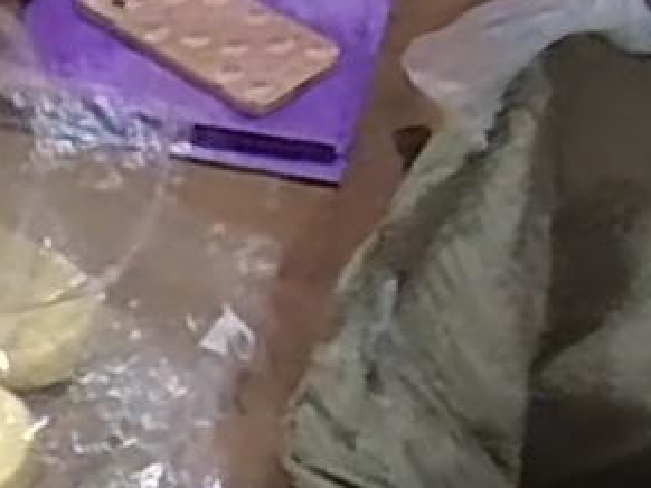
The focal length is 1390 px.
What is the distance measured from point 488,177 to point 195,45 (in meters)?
0.255

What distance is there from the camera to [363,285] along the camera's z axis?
2.001 ft

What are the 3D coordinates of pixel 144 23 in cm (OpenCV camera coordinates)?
(-10.5, -12.8, 80.4)

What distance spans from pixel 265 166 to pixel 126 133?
0.182m

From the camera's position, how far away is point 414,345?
626 millimetres

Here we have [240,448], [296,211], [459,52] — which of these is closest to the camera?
[459,52]

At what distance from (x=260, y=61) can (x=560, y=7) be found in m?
0.256

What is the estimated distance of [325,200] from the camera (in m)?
0.747

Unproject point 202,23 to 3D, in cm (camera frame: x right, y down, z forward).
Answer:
(-7.2, -12.9, 81.3)

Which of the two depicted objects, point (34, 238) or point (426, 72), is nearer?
point (426, 72)

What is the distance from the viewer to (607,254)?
0.655 m

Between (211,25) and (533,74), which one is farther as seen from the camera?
(211,25)

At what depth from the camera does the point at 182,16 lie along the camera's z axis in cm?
81.3

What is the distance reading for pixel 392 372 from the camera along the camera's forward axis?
0.630 metres

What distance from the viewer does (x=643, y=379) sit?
66.4 centimetres

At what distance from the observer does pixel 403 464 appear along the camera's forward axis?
23.67 inches

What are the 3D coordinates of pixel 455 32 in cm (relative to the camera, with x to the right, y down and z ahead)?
(5.3, -8.6, 58.0)

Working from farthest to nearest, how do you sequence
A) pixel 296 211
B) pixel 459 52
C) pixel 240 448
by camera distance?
pixel 296 211
pixel 240 448
pixel 459 52

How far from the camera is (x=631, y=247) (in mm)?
649

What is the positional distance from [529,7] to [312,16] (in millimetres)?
304

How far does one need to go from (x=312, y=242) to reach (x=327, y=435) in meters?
0.177

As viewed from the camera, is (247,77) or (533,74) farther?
(247,77)

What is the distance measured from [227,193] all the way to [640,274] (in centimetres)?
23.4
